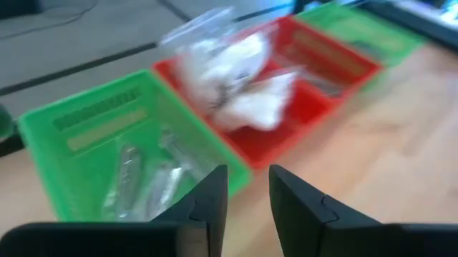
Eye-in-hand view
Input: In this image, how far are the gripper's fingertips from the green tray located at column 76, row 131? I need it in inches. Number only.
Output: 7.1
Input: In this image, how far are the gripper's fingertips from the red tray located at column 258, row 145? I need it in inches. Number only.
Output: 5.5
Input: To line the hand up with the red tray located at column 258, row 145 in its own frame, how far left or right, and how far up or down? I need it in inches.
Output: 0.8 right, then 1.8 down
